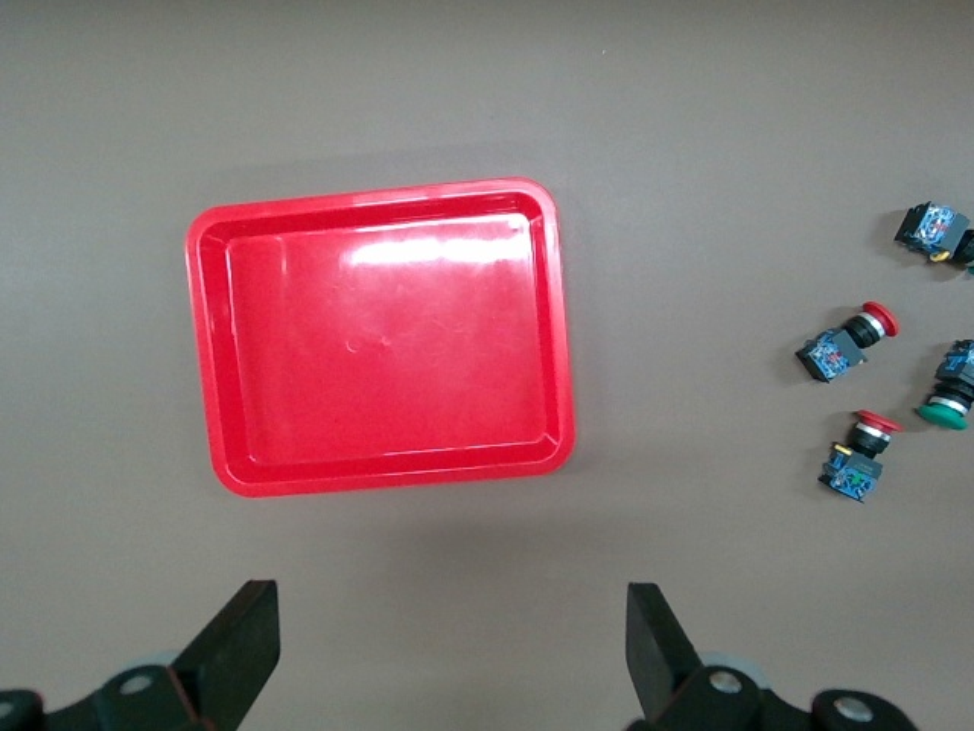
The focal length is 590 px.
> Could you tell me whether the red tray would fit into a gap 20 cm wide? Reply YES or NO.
NO.
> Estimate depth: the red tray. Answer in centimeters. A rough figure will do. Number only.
55
